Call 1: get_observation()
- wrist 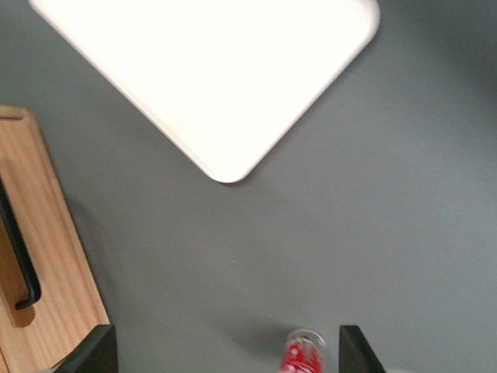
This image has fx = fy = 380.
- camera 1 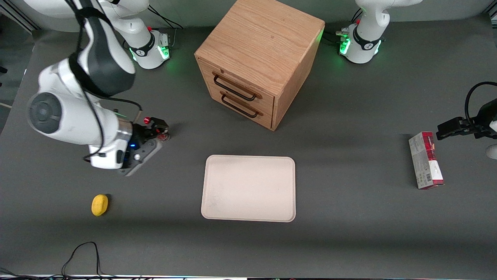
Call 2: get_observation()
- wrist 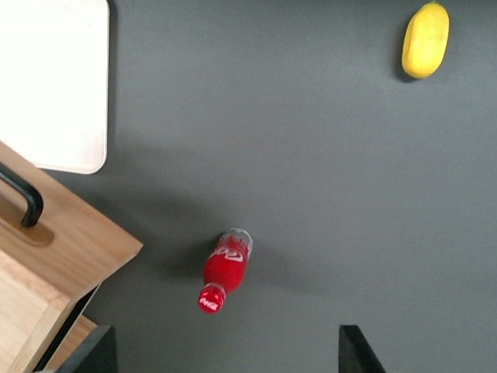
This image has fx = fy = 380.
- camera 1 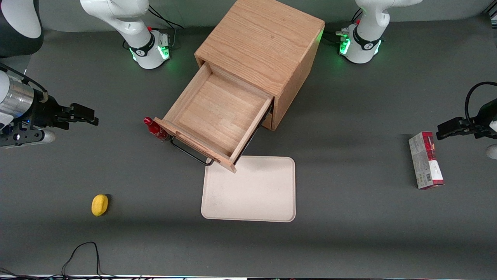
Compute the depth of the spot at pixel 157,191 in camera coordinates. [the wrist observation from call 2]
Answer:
It's roughly 591 mm from the lens.
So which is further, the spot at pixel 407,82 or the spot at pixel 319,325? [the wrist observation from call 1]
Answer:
The spot at pixel 319,325 is the farther one.
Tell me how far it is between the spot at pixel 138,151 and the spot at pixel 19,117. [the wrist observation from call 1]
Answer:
173 mm
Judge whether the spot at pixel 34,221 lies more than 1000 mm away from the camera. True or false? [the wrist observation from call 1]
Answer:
False
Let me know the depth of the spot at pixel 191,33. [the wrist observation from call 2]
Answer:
The camera is 537 mm from the spot at pixel 191,33.
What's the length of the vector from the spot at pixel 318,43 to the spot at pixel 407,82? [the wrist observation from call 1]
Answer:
Somewhere around 108 mm.
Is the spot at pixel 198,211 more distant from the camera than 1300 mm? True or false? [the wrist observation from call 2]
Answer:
False
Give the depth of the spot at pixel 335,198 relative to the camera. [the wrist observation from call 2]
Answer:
564 mm.
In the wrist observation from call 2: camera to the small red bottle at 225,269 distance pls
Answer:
463 mm, roughly.
